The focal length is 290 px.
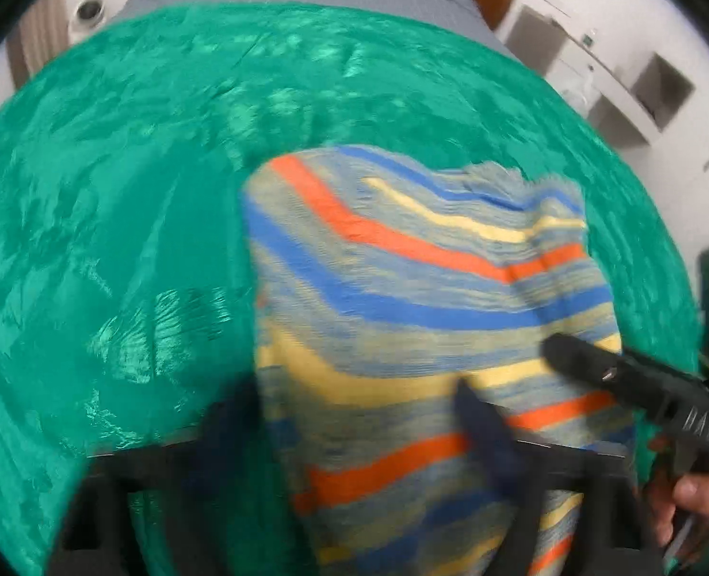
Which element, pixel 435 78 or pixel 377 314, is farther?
pixel 435 78

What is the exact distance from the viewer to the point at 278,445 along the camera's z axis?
78mm

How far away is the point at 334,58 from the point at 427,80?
0.10m

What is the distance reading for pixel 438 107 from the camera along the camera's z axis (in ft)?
0.68

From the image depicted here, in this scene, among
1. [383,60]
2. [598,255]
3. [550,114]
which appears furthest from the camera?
[550,114]

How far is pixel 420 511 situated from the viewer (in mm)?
65

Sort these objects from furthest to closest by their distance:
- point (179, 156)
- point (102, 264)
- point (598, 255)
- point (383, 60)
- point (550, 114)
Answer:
1. point (550, 114)
2. point (383, 60)
3. point (598, 255)
4. point (179, 156)
5. point (102, 264)

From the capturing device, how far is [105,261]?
90mm

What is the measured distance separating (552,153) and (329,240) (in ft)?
0.92

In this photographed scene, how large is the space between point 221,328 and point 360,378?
0.05 meters

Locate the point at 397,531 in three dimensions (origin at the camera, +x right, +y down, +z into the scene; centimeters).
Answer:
(1.3, 7.0, 6.2)

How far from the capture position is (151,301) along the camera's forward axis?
8.9 centimetres

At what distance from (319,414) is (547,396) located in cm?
9.1

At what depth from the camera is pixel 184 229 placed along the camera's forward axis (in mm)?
105

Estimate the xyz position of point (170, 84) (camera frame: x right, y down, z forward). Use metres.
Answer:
(-0.149, -0.167, 0.160)

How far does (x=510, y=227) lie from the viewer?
0.14 meters

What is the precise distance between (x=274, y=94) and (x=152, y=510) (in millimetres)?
231

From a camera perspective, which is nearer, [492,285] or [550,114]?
[492,285]

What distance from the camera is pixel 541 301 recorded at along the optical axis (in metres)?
0.11

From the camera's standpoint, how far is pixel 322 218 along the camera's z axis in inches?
4.37

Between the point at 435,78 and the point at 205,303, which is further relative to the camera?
the point at 435,78

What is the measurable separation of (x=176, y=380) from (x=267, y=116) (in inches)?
5.91

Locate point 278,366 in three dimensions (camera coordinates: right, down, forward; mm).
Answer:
(-24, 25, 90)
